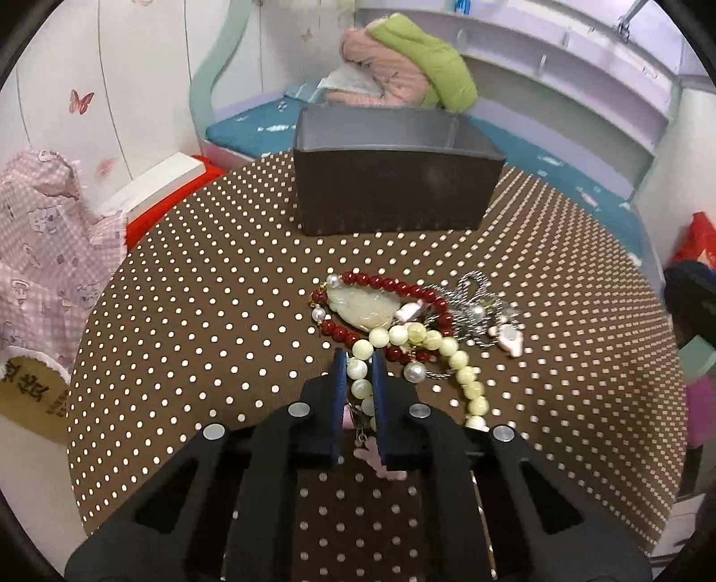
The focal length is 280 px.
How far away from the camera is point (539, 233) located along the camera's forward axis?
21.6cm

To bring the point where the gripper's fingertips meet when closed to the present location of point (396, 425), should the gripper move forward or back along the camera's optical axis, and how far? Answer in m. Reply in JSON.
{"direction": "back", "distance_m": 0.059}

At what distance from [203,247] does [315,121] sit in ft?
0.455

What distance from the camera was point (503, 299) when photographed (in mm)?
168

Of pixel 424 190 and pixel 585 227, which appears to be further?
pixel 585 227

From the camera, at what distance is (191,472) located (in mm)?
48

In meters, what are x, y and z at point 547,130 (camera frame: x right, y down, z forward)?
(1.028, -0.862, 1.044)

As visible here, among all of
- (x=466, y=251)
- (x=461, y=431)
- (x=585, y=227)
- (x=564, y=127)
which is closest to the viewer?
(x=461, y=431)

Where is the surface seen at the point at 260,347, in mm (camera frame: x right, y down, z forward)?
(-53, 32, 141)

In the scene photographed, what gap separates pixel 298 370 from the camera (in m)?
0.135

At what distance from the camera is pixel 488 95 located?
3.728 ft

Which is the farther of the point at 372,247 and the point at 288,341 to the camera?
the point at 372,247

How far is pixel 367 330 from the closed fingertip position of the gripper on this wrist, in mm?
20

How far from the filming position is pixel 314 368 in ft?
0.447

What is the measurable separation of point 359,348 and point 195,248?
149 mm

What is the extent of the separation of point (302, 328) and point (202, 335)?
0.062 meters

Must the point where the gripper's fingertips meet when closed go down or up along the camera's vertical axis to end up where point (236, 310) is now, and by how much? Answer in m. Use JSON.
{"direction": "up", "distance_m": 0.022}

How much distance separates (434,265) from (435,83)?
1157mm

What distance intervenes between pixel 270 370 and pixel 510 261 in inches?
7.31

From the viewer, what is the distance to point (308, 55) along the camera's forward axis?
3.801 feet

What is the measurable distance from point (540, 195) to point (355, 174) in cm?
24.5

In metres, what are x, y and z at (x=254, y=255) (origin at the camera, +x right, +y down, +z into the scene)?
(-0.072, -0.023, 0.181)

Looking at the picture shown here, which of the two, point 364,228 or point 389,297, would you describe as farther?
point 364,228

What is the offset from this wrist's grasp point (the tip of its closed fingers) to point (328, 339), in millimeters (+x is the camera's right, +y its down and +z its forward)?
(-16, -7, 16)

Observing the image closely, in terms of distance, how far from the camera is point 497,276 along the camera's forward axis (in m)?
0.180

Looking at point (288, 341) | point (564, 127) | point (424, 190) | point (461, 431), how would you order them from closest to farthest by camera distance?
point (461, 431) → point (288, 341) → point (424, 190) → point (564, 127)

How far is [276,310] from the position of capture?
156 mm
